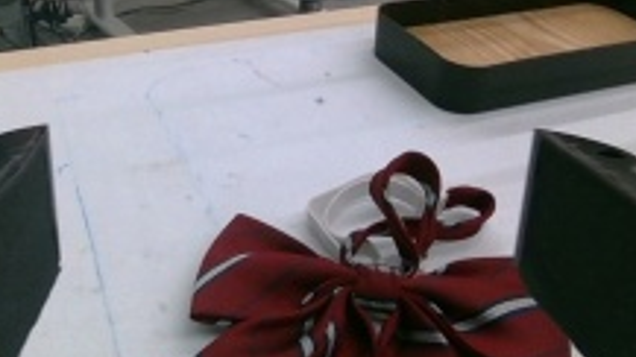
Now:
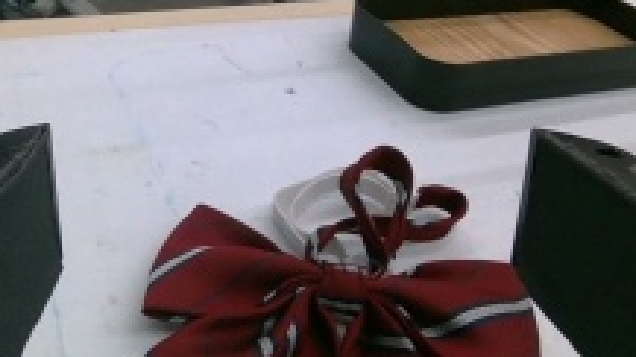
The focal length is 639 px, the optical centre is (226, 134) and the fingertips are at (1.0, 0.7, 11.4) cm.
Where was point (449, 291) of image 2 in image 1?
[478, 287]
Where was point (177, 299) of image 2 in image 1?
[222, 304]
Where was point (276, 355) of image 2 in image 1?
[317, 353]
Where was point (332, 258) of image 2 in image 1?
[366, 260]
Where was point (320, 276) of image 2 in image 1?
[355, 277]
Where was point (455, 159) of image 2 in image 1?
[483, 159]
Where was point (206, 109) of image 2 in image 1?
[240, 123]
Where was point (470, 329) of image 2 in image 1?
[499, 322]
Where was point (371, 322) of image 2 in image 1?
[405, 319]
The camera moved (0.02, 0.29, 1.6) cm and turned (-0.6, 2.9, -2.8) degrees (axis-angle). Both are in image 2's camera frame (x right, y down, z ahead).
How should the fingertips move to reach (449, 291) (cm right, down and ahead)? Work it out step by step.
In image 1: (478, 287)
Lens distortion: small
Corrected for the turn = (478, 287) rotated by (0.6, -2.9, 2.8) degrees = (433, 288)
Parallax in x = 433 − 449 = -16 px
Pixels from centre = 433 − 226 = 207 px
Depth = (focal length × move right − pixels from centre × move ahead) / parallax = (639 × 0.02 − 207 × 1.6) / (-16) = (12.78 − 331.2) / (-16) = -318.42 / (-16) = 19.9 cm
Right of the camera = (x − centre x) × depth / focal length = (449 − 226) × 19.9 / 639 = 6.9 cm
Down from the camera = (y − centre y) × depth / focal length = (291 − 134) × 19.9 / 639 = 4.9 cm
From the fingertips = (right, down, depth) − fingertips = (6.9, 4.9, 19.9) − (1.0, 0.7, 11.4) = (5.9, 4.2, 8.5) cm
Between the fingers? no
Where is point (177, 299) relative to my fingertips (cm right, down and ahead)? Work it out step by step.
In image 1: (222, 304)
Lens distortion: small
Corrected for the turn = (222, 304) rotated by (0.6, -2.9, 2.8) degrees = (182, 296)
Parallax in x = 182 − 177 = 5 px, too small to triangulate
Depth ≈ 21.1 cm
Right of the camera = (x − centre x) × depth / focal length = (177 − 226) × 21.1 / 639 = -1.6 cm
Down from the camera = (y − centre y) × depth / focal length = (299 − 134) × 21.1 / 639 = 5.4 cm
From the fingertips = (right, down, depth) − fingertips = (-1.6, 5.4, 21.1) − (1.0, 0.7, 11.4) = (-2.6, 4.7, 9.7) cm
Between the fingers? no
